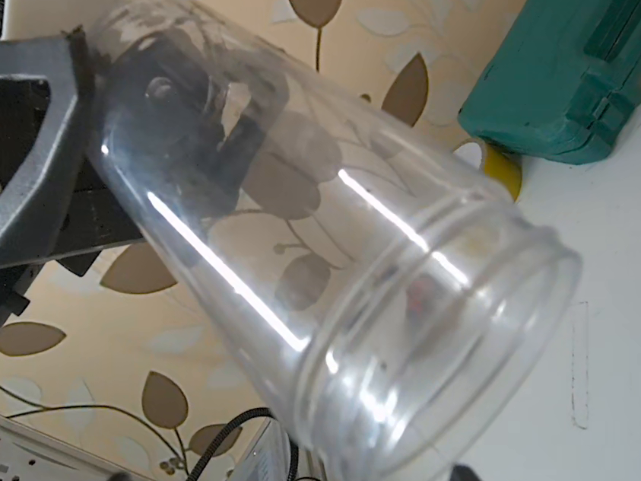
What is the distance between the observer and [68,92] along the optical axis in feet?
0.46

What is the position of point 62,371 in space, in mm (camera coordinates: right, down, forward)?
(-394, 185, 757)

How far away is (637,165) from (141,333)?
2.084 ft

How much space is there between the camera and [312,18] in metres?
0.64

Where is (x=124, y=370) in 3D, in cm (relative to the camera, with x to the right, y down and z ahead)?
(-30.2, 18.3, 76.9)

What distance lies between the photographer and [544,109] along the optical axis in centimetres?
45.9

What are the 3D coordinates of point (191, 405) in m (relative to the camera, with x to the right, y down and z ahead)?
(-0.207, 0.240, 0.807)

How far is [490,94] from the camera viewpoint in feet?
1.79

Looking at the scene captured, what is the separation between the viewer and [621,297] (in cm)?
37.7

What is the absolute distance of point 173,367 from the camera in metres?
0.78

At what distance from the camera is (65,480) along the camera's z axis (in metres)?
0.44

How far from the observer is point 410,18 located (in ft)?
2.15

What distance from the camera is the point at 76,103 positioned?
0.14 meters
